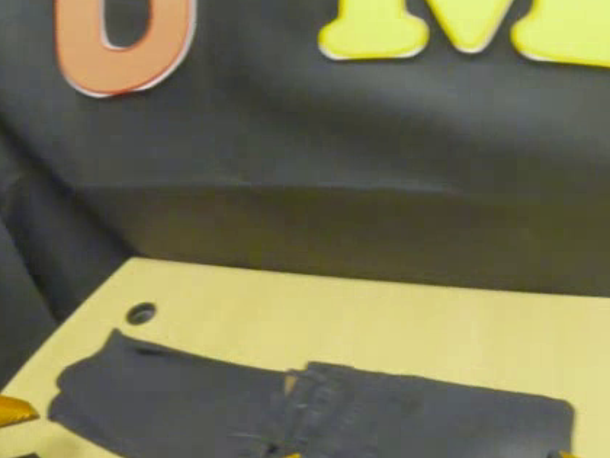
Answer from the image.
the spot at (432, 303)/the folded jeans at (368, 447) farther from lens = the spot at (432, 303)
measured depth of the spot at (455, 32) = 44.4 cm
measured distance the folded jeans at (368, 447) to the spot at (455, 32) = 48.4 cm
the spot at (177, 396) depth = 50.8 cm
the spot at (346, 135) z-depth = 55.7 cm
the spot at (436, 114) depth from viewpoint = 49.5 cm
